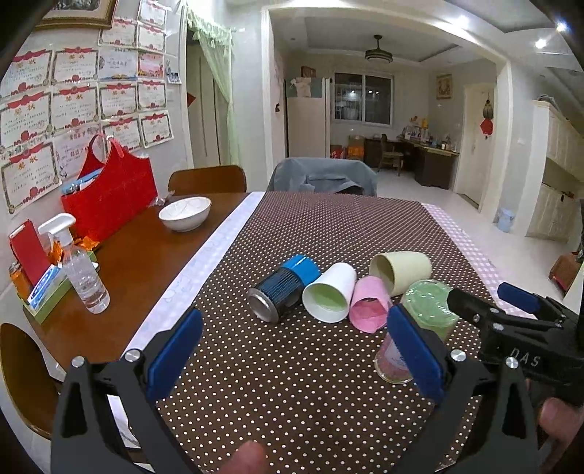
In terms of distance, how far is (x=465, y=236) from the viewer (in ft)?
1.795

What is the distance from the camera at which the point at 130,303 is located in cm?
35.0

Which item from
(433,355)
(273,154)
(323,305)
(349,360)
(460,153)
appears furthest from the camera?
(460,153)

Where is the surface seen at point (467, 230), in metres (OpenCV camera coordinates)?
(2.068, -0.171, 2.082)

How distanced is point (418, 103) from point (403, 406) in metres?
5.619

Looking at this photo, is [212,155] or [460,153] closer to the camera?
[212,155]

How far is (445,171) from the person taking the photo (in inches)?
127.58

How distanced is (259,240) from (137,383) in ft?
1.634

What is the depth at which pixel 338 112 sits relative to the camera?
168.76 inches

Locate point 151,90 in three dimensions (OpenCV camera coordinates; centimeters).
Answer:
(-80.7, -87.3, 85.7)

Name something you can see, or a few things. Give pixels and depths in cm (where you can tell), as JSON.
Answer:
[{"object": "white bowl", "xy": [184, 213]}, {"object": "clear spray bottle", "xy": [80, 269]}, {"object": "pink cup", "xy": [370, 304], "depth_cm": 30.5}, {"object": "white paper cup", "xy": [330, 297], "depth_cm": 33.8}, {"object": "desk", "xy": [120, 262], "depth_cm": 46.8}, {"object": "red bag", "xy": [109, 197], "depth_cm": 58.4}]

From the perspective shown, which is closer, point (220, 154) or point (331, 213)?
point (331, 213)

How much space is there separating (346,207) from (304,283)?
1.446 feet

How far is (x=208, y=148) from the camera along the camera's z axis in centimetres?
215.3

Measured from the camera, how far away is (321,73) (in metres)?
3.791

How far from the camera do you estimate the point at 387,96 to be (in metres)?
3.890

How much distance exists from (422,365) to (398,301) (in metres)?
0.323

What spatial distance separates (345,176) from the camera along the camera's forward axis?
3.300 ft
